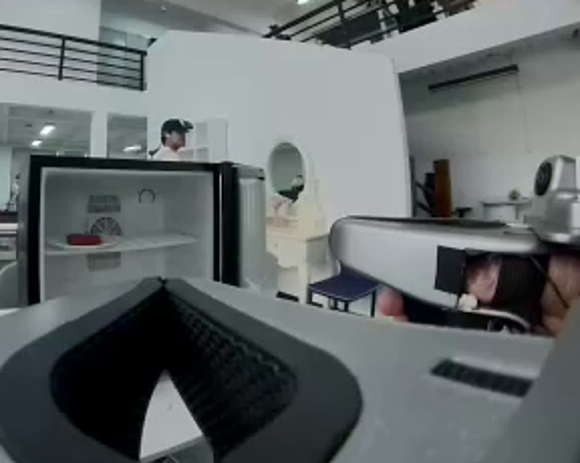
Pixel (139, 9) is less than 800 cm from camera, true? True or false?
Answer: true
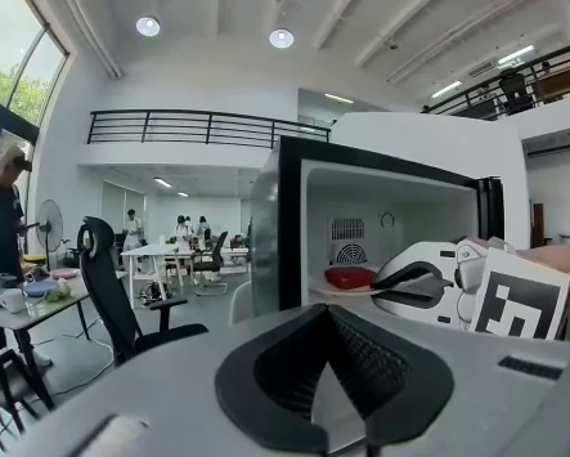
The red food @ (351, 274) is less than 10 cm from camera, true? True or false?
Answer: false
